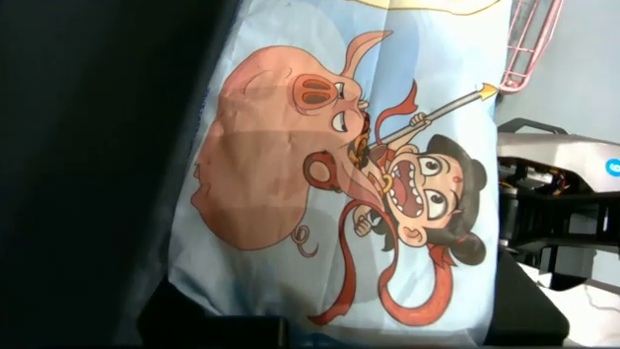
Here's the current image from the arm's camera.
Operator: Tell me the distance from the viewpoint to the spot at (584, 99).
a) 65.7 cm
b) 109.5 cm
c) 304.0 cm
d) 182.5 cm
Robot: b) 109.5 cm
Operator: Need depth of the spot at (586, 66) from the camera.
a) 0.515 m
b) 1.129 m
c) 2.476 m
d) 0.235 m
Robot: b) 1.129 m
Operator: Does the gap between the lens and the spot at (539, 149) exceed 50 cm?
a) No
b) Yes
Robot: b) Yes
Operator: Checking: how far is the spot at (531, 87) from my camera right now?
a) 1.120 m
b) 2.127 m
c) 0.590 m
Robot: a) 1.120 m
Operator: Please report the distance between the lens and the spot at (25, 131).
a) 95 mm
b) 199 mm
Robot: b) 199 mm
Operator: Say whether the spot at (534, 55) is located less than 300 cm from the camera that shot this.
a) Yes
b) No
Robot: a) Yes
